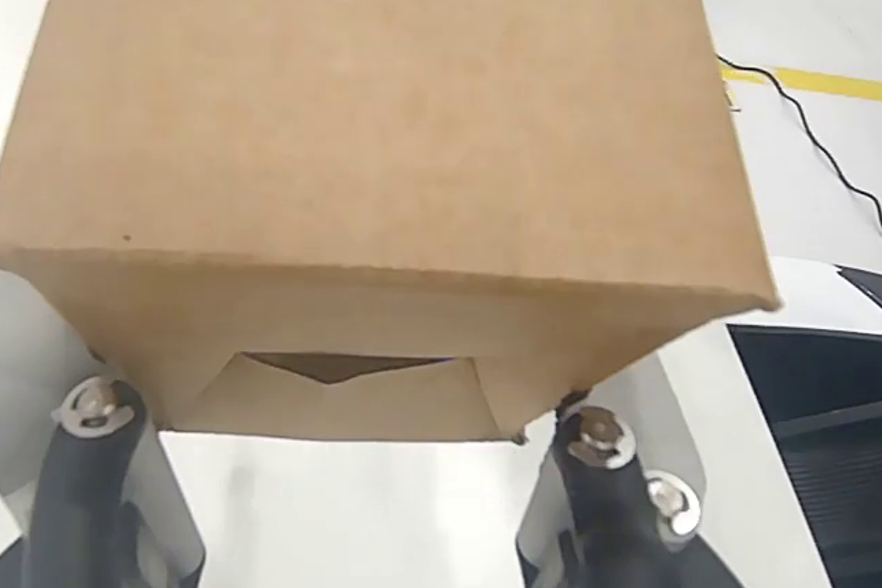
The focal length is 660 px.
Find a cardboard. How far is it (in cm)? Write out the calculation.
Position in the image: (370, 137)
Edges: (33, 55), (745, 182)
Span in pixels = sqrt((745 - 33)**2 + (182 - 55)**2) = 723 px
True span ~ 8.3 cm
Depth = focal length * true span / span in pixels = 660 * 8.3 / 723 = 7.6 cm
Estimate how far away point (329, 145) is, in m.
0.070
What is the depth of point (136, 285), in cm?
7.1
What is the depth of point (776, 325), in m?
0.691
